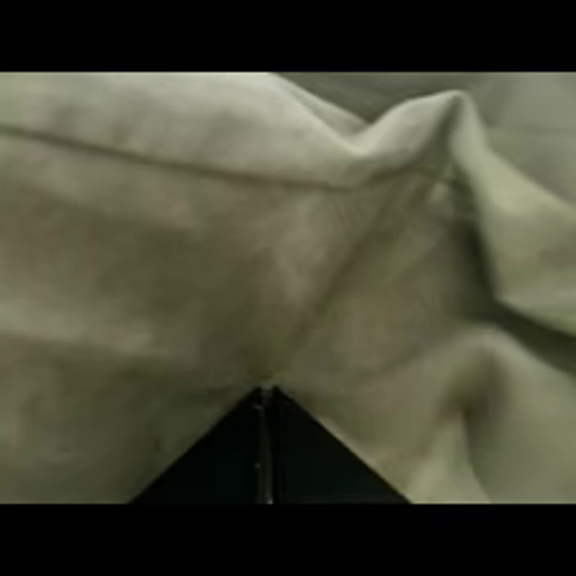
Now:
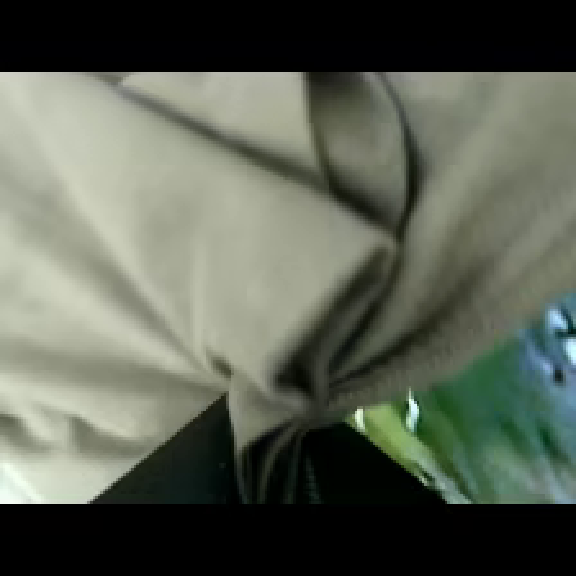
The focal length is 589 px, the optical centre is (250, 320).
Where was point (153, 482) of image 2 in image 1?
on the gripper
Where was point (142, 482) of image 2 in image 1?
on the gripper
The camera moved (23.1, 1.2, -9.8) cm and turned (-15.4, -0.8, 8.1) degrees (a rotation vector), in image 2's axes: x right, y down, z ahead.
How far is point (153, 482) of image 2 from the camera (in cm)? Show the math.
Same point in image 1: it moves with the camera, so can't triangulate
Estimated depth ≈ 10.8 cm
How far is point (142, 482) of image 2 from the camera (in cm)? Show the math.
Same point in image 1: it moves with the camera, so can't triangulate
Estimated depth ≈ 10.8 cm
